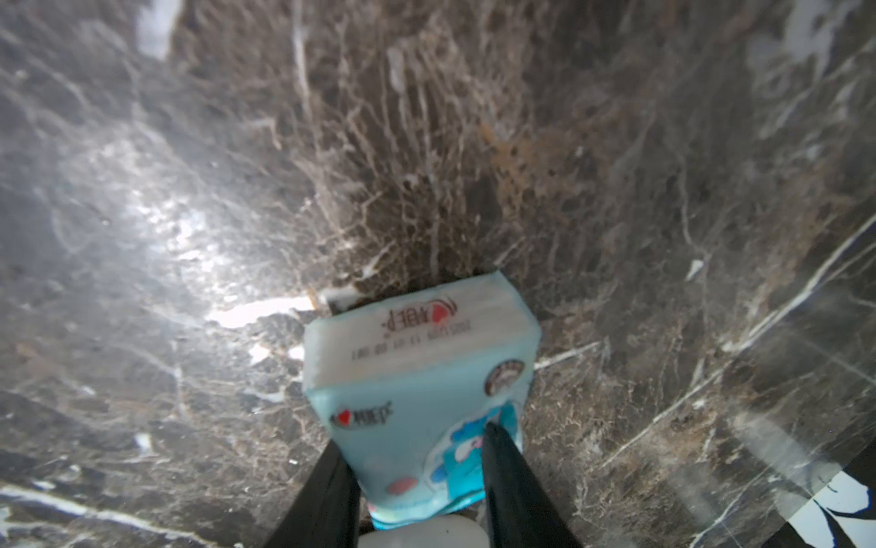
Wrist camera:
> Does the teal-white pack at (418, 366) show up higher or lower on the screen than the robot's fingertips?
In the camera image, the teal-white pack at (418, 366) appears higher than the robot's fingertips.
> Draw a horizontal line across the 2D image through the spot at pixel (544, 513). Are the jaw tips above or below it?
The jaw tips appear above the spot at pixel (544, 513) in the 2D image.
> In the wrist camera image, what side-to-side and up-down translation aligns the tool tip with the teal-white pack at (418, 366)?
0 cm left and 4 cm up in the gripper's frame.
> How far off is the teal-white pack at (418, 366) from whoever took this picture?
Somewhere near 7 cm.
